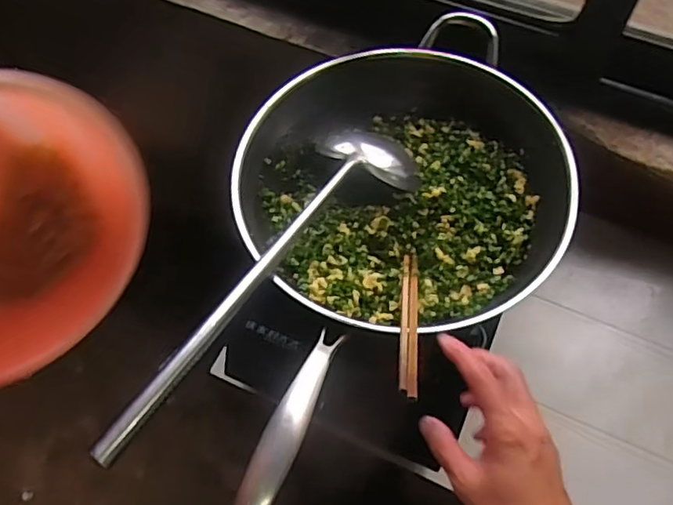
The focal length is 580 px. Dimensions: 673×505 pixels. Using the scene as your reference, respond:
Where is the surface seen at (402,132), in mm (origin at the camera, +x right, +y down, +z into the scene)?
(81, -148, 705)

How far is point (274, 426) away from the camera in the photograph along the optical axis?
45.4 cm

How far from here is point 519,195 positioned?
638 mm

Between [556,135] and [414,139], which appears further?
[414,139]

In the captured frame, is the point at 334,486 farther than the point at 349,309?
Yes

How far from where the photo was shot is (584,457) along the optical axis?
694mm

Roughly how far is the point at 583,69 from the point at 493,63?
0.455 ft

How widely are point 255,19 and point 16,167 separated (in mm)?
550

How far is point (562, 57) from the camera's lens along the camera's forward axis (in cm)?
71.3

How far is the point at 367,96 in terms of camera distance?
0.724 m

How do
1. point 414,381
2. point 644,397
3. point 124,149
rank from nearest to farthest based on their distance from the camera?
point 124,149 < point 414,381 < point 644,397

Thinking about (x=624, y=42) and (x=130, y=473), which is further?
(x=130, y=473)

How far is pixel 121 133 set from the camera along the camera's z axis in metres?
0.356

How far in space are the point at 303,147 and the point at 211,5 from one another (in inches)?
13.75

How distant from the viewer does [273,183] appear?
2.178ft

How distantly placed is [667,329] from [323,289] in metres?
0.489

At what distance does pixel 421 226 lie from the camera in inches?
25.11

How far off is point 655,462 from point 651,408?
0.198 feet

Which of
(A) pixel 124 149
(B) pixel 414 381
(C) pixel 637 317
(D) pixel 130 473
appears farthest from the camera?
(D) pixel 130 473

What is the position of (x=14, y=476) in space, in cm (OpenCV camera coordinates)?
(-72.3, 50.3, 131.0)

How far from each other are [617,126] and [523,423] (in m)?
0.484

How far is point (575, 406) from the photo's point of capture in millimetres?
713

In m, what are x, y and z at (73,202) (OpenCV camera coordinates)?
(-0.180, -0.034, 0.398)
